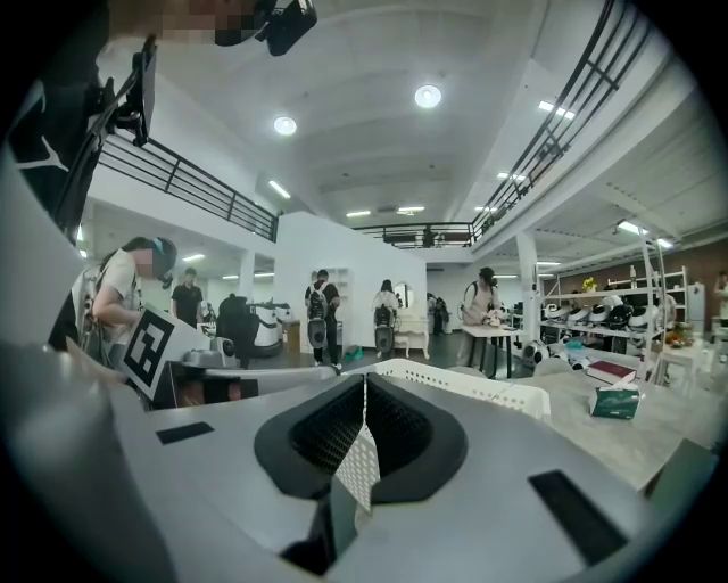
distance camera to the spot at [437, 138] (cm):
328.5
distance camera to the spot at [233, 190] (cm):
307.1
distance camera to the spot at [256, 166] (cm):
374.4
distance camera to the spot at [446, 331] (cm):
478.8
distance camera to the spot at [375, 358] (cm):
320.7
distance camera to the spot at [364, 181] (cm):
496.7
